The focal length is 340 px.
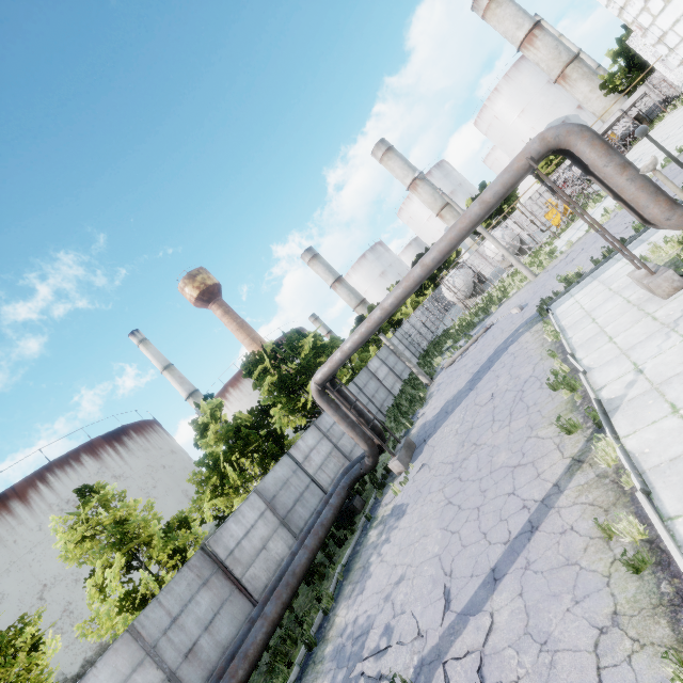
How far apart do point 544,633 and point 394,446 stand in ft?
39.4

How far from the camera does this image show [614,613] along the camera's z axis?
14.1 feet

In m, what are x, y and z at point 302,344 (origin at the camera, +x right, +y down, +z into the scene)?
(-2.66, 0.18, 23.33)

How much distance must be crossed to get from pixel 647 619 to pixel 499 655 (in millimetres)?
2100

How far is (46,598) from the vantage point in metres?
53.3

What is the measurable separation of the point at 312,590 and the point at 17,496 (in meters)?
72.7

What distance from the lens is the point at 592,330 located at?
10648 millimetres

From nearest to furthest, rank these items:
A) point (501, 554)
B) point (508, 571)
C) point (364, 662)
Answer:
point (508, 571) < point (501, 554) < point (364, 662)

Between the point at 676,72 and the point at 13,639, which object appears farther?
the point at 676,72

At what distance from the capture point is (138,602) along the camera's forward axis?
481 inches

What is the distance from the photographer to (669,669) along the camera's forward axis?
10.9 ft

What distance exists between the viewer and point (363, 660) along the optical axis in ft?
23.4

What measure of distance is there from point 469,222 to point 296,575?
12.2m

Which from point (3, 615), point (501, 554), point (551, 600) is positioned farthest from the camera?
point (3, 615)

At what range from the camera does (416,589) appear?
7586 millimetres

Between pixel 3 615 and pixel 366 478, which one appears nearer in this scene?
pixel 366 478

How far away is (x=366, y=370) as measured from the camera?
1067 inches

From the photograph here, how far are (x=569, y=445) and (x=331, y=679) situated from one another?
727 cm

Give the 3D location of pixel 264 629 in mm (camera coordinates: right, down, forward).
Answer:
(-2142, 7961, 9453)

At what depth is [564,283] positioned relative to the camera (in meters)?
16.6

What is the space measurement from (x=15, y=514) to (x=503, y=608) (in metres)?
79.3

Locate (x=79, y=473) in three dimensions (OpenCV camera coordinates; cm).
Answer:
(-4843, 2436, 6312)

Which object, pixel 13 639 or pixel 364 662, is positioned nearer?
pixel 364 662
